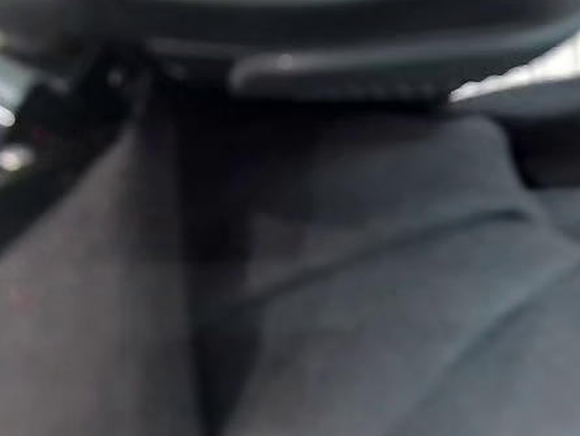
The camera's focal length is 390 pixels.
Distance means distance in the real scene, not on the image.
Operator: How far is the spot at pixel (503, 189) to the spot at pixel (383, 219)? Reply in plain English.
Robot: Approximately 2.6 centimetres.
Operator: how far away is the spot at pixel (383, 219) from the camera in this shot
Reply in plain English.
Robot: It's roughly 6.2 centimetres from the lens.
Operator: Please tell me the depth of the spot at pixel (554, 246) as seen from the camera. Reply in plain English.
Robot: Maybe 7.8 centimetres.
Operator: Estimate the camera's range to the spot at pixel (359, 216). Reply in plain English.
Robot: Depth: 6.2 centimetres.
